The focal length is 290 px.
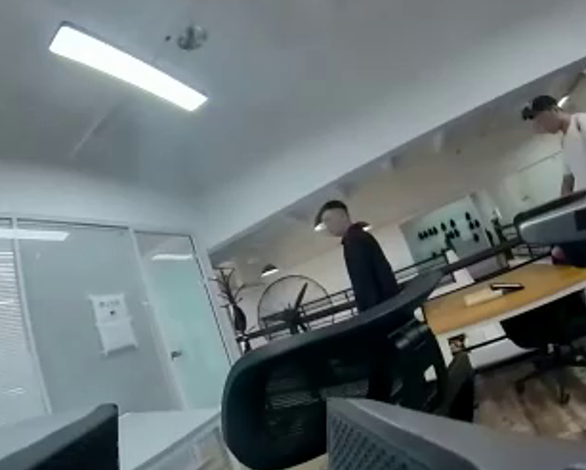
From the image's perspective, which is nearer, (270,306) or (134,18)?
(134,18)

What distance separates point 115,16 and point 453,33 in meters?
3.098

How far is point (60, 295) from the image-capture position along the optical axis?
1567 mm

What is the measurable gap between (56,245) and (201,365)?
173.7 centimetres

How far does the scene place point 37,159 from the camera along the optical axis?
1755mm

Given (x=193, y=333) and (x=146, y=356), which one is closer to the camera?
(x=146, y=356)

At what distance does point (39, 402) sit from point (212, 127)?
313.9 cm

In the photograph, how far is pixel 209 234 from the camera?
3.359 metres

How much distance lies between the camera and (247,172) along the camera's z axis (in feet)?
10.677

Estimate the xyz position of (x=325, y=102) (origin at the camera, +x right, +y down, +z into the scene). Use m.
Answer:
(0.375, -1.413, 3.010)

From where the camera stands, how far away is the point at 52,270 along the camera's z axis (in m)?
1.582

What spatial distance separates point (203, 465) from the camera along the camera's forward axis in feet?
6.472

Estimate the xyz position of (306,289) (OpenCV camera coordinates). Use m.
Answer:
(0.135, 0.519, 2.745)

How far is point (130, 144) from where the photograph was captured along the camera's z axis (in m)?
2.768

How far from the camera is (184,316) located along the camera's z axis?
260.9 cm

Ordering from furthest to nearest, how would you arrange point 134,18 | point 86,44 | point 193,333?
point 193,333 → point 134,18 → point 86,44

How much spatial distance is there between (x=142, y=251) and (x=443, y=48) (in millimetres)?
3568
